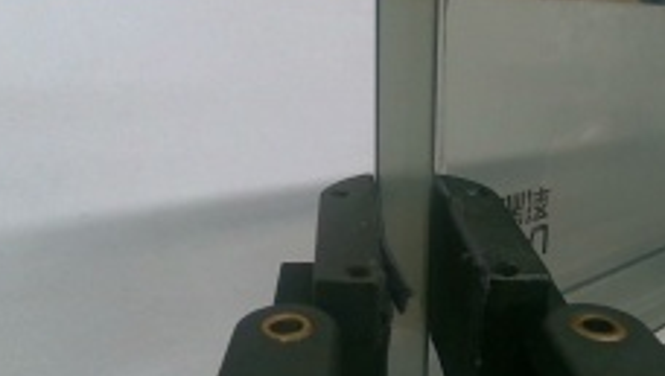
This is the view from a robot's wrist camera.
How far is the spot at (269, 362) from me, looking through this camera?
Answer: about 6.5 cm
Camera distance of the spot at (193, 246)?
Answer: about 15.1 cm
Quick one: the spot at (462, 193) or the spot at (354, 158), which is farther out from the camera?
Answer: the spot at (354, 158)
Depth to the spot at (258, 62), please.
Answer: about 20.7 cm
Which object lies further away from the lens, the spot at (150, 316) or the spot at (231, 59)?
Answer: the spot at (231, 59)
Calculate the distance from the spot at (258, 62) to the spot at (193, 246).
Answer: about 7.8 cm
